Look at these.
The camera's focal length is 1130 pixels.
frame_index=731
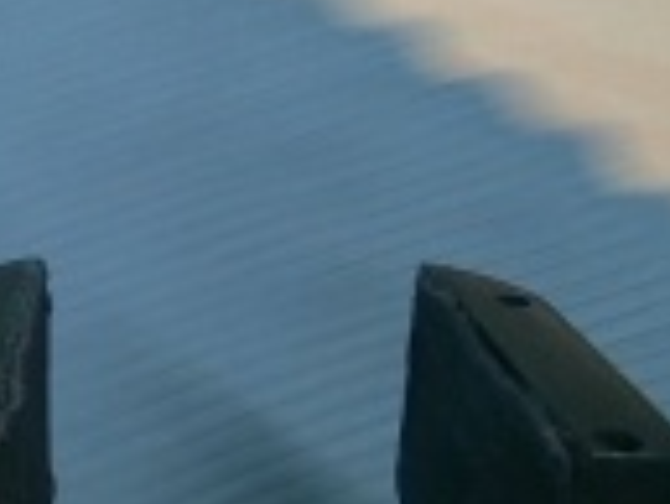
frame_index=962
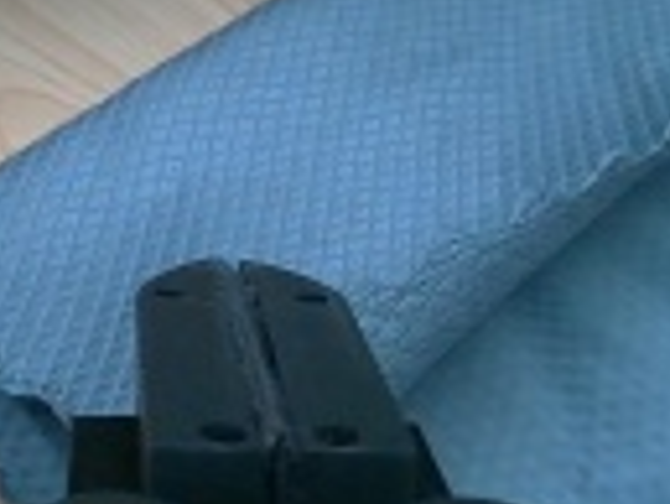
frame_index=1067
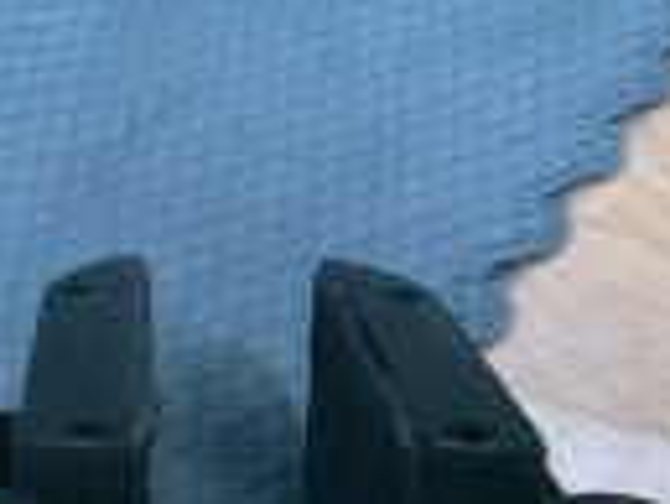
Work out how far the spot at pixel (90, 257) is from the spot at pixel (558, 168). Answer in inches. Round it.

2

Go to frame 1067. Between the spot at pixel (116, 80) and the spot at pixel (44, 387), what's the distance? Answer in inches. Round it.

3

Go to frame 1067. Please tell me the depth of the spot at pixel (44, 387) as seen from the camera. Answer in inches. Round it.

3

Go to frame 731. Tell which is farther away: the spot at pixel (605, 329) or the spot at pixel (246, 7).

spot at pixel (246, 7)

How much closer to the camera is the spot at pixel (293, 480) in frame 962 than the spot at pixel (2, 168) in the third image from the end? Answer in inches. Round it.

3

